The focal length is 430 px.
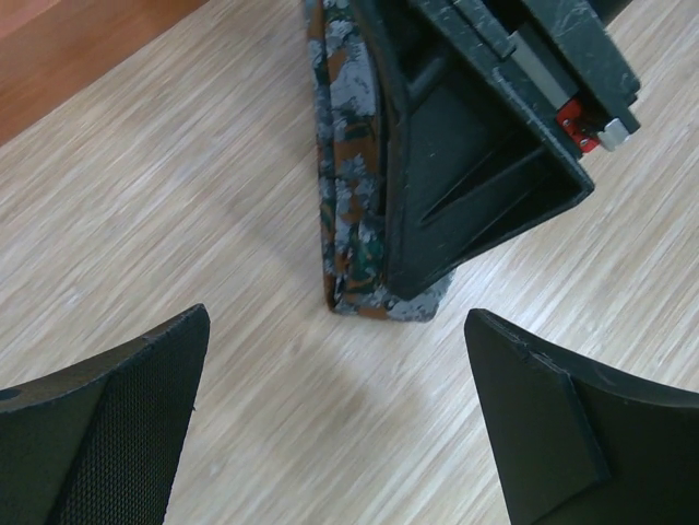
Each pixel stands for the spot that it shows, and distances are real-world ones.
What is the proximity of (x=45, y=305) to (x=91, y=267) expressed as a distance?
0.028 metres

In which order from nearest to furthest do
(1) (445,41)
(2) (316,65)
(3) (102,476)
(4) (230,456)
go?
1. (3) (102,476)
2. (1) (445,41)
3. (4) (230,456)
4. (2) (316,65)

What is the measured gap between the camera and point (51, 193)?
217 mm

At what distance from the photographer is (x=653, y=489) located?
6.5 cm

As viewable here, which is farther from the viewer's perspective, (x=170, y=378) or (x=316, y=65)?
(x=316, y=65)

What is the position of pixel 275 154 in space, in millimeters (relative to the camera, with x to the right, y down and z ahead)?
(-40, -59, 229)

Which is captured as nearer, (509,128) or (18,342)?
(509,128)

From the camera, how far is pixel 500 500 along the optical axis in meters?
0.207

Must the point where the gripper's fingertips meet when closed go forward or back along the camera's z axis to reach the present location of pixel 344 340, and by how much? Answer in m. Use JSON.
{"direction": "forward", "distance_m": 0.066}

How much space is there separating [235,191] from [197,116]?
48mm

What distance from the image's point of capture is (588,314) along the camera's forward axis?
0.226 m

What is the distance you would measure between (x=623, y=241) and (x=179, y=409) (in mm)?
235

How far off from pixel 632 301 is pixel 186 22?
29.0cm

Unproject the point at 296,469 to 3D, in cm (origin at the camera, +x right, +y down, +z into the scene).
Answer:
(-2.6, 9.7, 20.3)

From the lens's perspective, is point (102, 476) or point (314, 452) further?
point (314, 452)

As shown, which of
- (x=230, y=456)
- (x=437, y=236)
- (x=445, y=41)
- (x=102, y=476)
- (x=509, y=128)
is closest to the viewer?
(x=102, y=476)

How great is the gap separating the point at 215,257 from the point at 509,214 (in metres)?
0.142

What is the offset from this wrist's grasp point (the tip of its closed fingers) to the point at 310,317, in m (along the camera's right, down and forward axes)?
(-0.017, 0.008, 0.067)

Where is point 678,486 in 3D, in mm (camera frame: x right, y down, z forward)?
(47, 32, 61)

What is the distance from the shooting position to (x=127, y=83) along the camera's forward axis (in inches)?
9.05

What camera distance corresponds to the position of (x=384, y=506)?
20.3 cm

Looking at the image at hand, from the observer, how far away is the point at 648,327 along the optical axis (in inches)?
8.92

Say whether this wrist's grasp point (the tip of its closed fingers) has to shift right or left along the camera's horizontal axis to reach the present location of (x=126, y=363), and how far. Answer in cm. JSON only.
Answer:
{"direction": "left", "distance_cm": 4.7}

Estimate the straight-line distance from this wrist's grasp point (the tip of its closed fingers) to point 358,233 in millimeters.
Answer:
38

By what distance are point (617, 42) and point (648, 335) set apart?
17.4cm

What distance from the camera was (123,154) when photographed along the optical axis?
22.3 cm

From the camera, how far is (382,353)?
0.707ft
